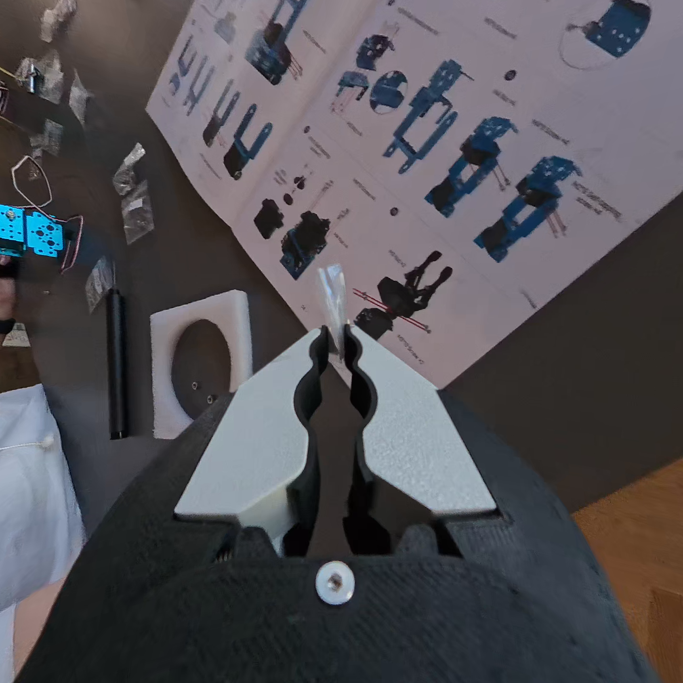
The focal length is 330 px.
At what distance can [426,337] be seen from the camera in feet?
0.62

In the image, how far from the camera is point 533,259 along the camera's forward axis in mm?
164

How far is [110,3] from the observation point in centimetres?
40.7

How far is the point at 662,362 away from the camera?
0.14 metres

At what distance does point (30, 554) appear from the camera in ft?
1.09

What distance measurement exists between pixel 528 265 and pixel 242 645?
0.18 m

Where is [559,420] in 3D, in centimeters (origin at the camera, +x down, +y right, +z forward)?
(3.8, 10.4, 15.4)

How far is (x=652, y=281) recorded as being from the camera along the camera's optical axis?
14.1cm

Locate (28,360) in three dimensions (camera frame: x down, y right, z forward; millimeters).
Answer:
(42, -647, 670)

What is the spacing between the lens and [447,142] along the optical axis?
0.622 feet

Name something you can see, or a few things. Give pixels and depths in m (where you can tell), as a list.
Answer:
- small clear plastic bag [332, 300]
- looped wire [32, 179]
- servo [28, 231]: 0.422 m
- instruction sheet [414, 116]: 0.200 m
- black rod [116, 363]: 0.339 m

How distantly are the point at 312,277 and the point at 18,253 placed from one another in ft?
1.46

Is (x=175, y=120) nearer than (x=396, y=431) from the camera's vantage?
No

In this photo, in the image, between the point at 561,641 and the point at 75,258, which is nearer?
the point at 561,641

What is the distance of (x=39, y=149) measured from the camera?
1.646 ft

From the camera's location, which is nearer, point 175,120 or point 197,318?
point 197,318

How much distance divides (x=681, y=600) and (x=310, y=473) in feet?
4.35

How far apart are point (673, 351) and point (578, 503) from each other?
0.08 meters
